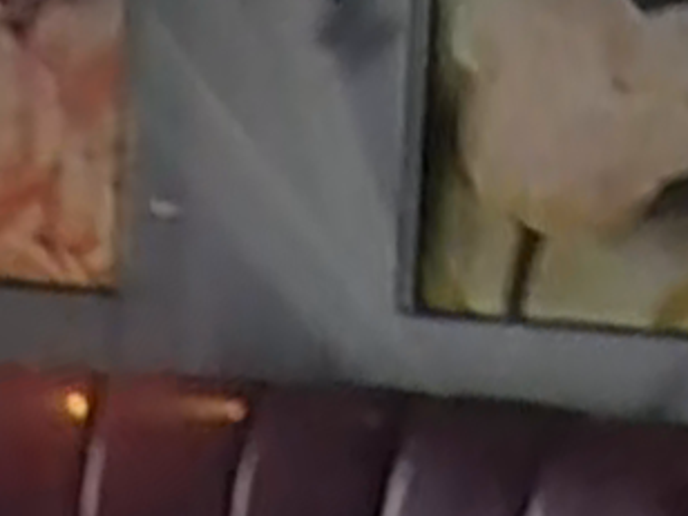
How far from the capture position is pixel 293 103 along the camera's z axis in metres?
2.046

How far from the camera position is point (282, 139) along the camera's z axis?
2068 mm

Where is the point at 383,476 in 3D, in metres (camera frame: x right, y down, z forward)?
(0.043, 0.241, 1.906)

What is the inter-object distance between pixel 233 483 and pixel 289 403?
0.371ft

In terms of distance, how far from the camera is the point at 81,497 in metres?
2.047

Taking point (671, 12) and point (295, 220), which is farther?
point (295, 220)

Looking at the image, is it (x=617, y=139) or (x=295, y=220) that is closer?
(x=617, y=139)

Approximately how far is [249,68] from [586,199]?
449 millimetres

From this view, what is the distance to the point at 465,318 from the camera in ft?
6.496

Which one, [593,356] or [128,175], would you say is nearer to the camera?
[593,356]

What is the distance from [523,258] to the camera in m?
1.928

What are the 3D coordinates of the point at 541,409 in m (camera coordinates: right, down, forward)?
(0.223, 0.172, 1.948)

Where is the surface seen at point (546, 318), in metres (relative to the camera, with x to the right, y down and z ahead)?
(0.226, 0.067, 1.928)

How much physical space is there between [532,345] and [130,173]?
55.6 centimetres

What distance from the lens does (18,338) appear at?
222.2 cm

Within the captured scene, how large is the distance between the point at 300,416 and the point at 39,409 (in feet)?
1.008

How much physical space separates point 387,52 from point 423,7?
2.60 inches

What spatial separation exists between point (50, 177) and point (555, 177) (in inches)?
25.84

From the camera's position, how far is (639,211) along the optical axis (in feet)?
6.074

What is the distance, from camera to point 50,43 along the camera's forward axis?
2.146 metres

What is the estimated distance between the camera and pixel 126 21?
2.119 metres
